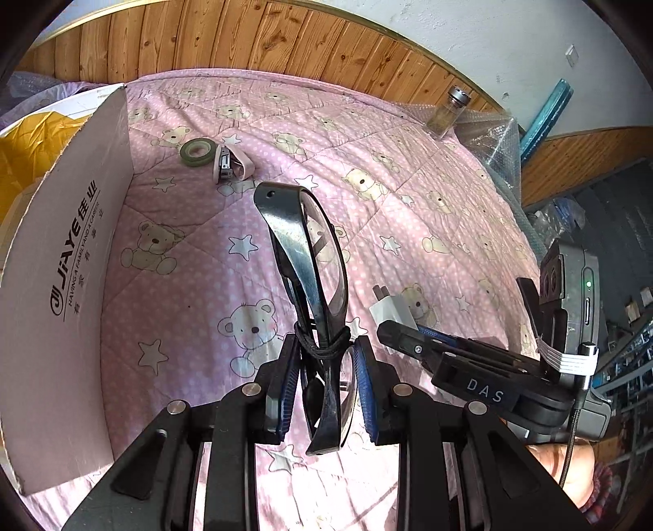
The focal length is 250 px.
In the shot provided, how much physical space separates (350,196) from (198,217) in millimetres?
184

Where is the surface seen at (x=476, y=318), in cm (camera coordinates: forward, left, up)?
(29.7, -20.5, -5.6)

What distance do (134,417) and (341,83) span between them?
736mm

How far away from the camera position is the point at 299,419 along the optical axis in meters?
0.172

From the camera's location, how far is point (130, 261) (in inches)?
6.96

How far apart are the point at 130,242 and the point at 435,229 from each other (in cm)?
39.6

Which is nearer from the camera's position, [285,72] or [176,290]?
[176,290]

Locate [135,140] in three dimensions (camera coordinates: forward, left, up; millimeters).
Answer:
(239, 271, 194)

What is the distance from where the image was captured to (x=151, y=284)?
0.177m

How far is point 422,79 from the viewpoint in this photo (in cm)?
50.7

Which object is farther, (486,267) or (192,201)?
(486,267)

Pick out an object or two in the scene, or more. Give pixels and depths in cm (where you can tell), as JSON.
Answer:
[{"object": "glass spice jar", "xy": [446, 111]}, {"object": "pink stapler", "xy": [228, 163], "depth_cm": 24.8}, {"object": "cardboard box", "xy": [61, 262]}, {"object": "green tape roll", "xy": [198, 151], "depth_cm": 26.5}]

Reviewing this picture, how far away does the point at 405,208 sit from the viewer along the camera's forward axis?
320 millimetres

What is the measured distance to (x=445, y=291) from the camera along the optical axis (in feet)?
0.976

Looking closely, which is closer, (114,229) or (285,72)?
(114,229)

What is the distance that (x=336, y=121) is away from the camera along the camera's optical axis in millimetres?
423

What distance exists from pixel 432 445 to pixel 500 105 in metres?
1.031

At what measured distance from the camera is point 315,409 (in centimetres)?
10.1
